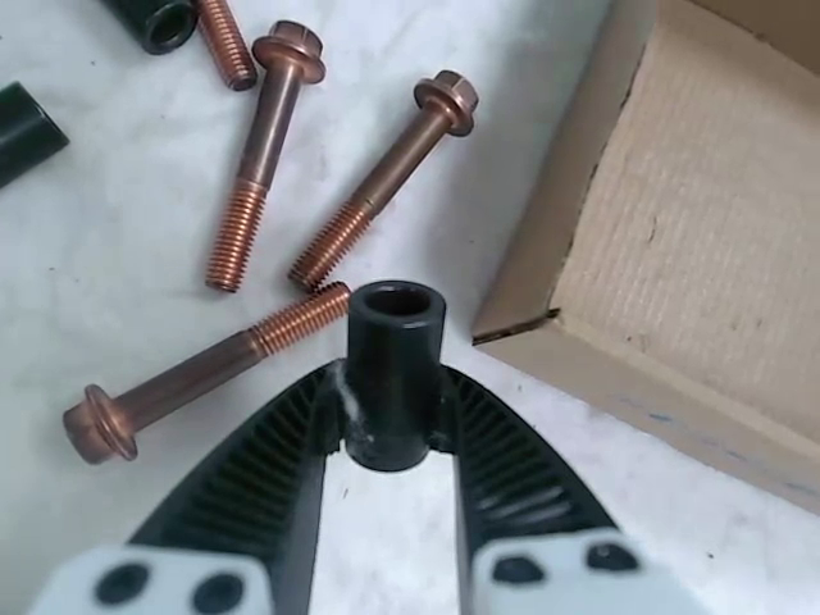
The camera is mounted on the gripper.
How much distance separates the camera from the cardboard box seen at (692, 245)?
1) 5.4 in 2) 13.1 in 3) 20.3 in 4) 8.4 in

4

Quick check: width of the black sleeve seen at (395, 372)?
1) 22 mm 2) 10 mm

1

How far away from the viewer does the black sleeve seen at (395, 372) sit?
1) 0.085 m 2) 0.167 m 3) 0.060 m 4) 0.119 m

4

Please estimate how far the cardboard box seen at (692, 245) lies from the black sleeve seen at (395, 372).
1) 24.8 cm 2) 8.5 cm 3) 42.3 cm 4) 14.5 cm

4

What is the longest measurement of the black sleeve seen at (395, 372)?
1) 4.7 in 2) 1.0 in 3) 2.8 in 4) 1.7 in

4

